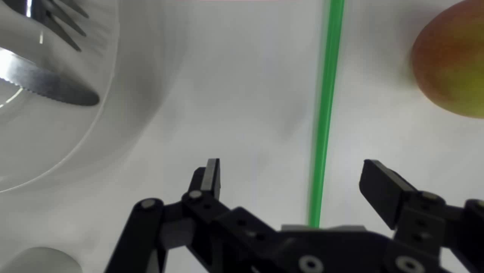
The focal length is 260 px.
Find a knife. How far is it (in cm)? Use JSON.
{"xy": [20, 72], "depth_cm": 14.4}
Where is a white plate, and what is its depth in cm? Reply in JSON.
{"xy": [46, 125], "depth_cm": 16.2}
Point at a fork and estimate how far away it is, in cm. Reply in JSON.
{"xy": [41, 10], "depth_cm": 13.8}
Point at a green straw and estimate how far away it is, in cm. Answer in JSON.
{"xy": [321, 149], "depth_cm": 19.6}
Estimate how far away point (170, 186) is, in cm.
20.5
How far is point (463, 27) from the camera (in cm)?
12.8
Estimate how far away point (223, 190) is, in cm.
20.9
